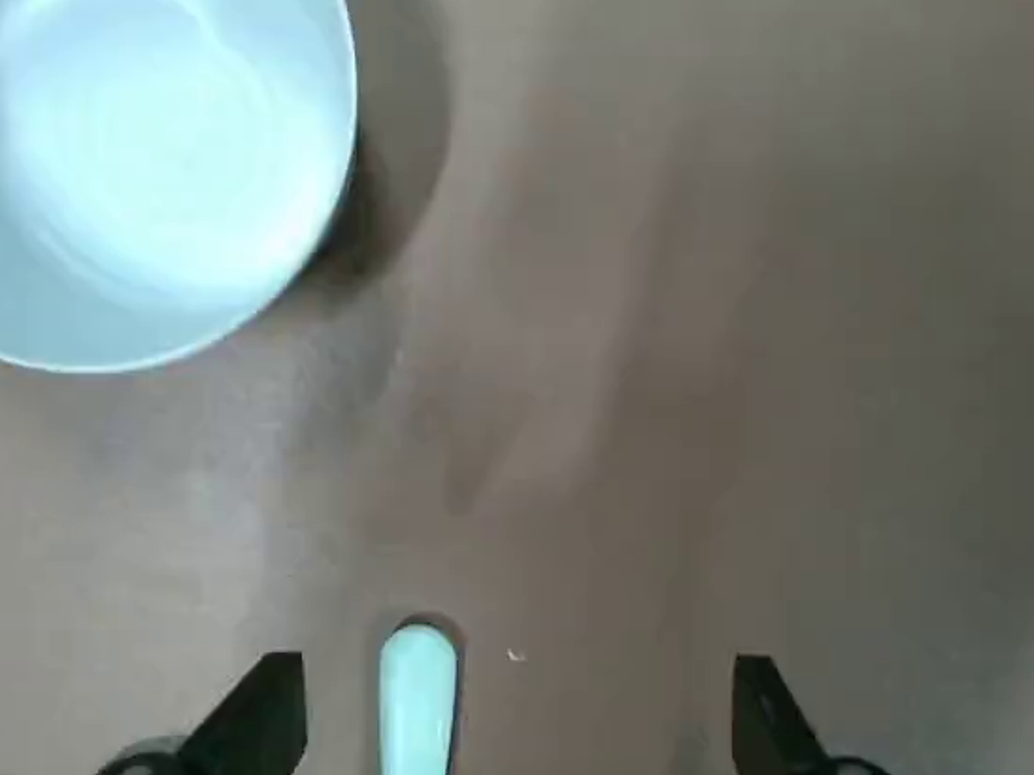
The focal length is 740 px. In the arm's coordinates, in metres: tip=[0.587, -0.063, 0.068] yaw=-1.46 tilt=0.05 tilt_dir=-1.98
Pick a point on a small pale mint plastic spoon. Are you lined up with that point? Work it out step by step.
Small pale mint plastic spoon: pixel (417, 674)
Going straight down, the gripper lands at: (527, 561)
Error right in the picture: about -0.034 m
Error up in the picture: about -0.033 m
Picture right, in the arm's axes = (cos(yaw), sin(yaw)) = (cos(-1.46), sin(-1.46)) = (0.111, -0.994)
Picture up, in the arm's axes = (-sin(yaw), cos(yaw)) = (0.994, 0.111)
Move = error right * picture right + error up * picture up = -0.034 * (0.111, -0.994) + (-0.033) * (0.994, 0.111) = (-0.037, 0.030) m
New position = tip + move = (0.587, -0.063) + (-0.037, 0.030) = (0.550, -0.033) m
Distance to move = sqrt((-0.037)^2 + 0.030^2) = 0.048 m
Lined up (within 0.02 m)? 0.048 >= 0.02, so no
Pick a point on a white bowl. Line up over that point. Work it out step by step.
White bowl: pixel (157, 115)
Going straight down, the gripper lands at: (527, 561)
Error right in the picture: about -0.098 m
Error up in the picture: about 0.127 m
Picture right, in the arm's axes = (cos(yaw), sin(yaw)) = (cos(-1.46), sin(-1.46)) = (0.111, -0.994)
Picture up, in the arm's axes = (-sin(yaw), cos(yaw)) = (0.994, 0.111)
Move = error right * picture right + error up * picture up = -0.098 * (0.111, -0.994) + 0.127 * (0.994, 0.111) = (0.115, 0.112) m
New position = tip + move = (0.587, -0.063) + (0.115, 0.112) = (0.702, 0.049) m
Distance to move = sqrt(0.115^2 + 0.112^2) = 0.161 m
Already lined up (within 0.02 m)? 0.161 >= 0.02, so no
